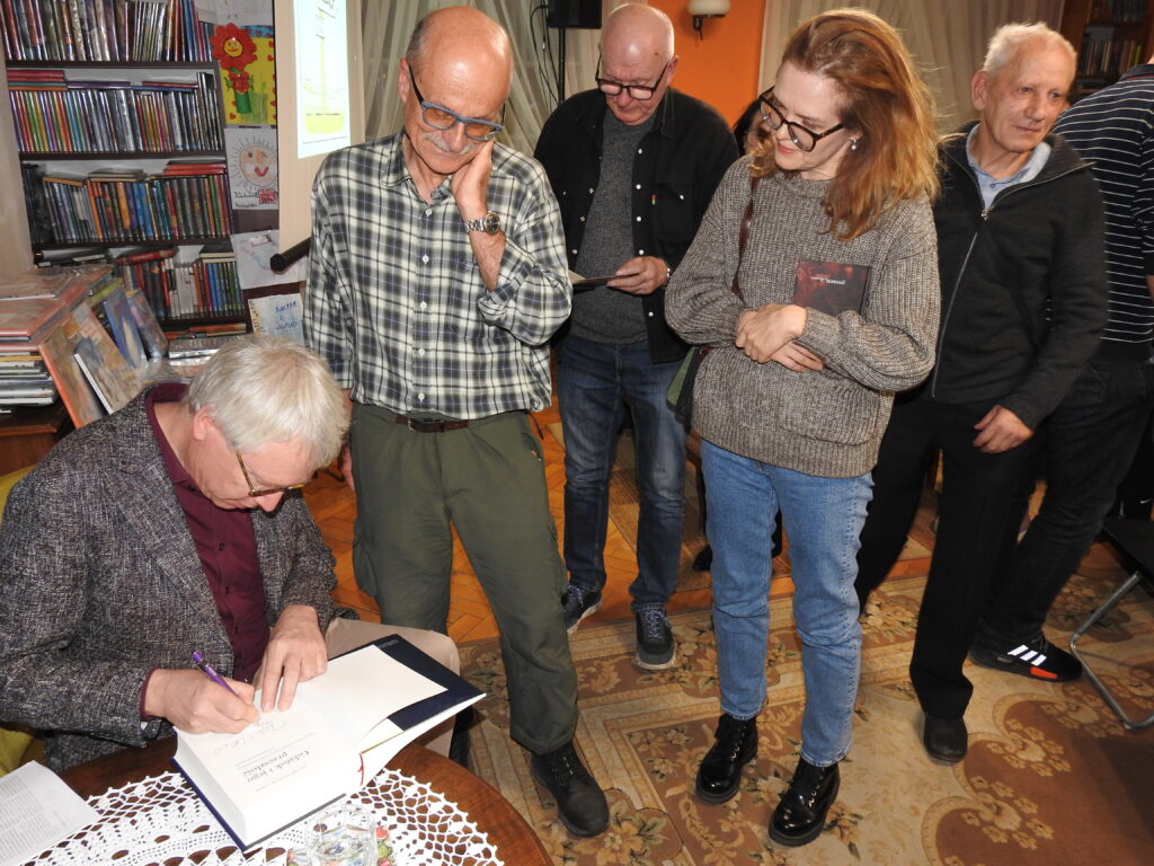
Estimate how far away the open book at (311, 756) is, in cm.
108.9
